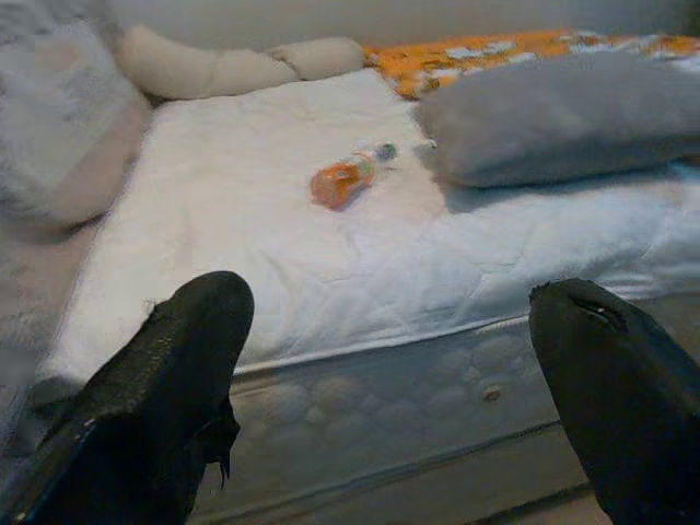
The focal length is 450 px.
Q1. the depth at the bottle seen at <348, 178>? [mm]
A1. 644mm

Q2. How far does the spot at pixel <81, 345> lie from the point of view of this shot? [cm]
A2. 45.4cm

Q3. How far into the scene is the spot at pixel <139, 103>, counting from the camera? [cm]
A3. 113.2cm

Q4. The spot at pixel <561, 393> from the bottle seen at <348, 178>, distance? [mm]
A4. 579mm

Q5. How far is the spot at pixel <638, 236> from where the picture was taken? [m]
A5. 0.563m

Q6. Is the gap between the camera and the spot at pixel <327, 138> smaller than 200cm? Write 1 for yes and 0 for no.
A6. 1

